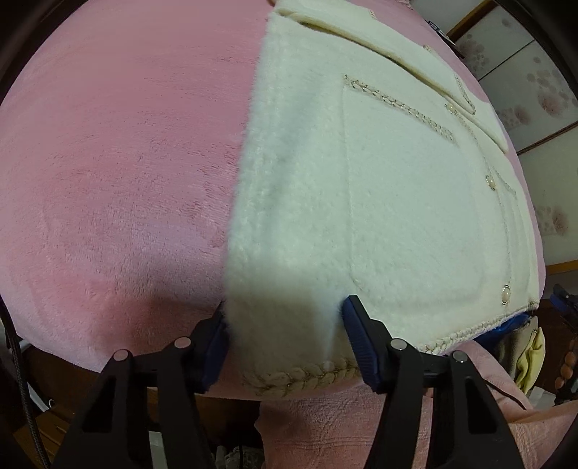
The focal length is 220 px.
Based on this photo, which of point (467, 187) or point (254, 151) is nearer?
point (254, 151)

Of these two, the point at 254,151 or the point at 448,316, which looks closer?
the point at 254,151

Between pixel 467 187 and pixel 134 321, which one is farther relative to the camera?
pixel 467 187

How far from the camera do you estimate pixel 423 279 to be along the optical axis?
135mm

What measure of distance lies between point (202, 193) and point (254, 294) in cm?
5.9

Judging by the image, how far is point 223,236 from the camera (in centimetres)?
11.1

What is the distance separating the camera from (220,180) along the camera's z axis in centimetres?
11.4

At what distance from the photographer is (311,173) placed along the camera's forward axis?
11.9 cm

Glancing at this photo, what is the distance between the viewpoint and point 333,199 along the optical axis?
0.395 feet

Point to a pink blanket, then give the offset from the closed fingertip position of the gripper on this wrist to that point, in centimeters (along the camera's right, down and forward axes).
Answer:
(115, 172), offset (-10.0, -7.6, -3.5)

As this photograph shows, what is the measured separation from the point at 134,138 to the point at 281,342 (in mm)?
144

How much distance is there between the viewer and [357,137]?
0.461 ft

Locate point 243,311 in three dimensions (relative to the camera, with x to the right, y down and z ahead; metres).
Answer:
(-0.020, 0.030, 0.096)

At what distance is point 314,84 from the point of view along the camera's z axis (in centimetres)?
13.9

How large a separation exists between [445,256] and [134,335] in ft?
0.73

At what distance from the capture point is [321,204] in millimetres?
117

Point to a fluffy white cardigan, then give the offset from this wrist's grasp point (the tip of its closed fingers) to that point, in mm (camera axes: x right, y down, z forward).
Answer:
(378, 201), offset (60, -62, 5)

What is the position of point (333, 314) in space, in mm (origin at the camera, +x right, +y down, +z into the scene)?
(23, 35, 105)

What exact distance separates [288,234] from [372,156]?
0.09m
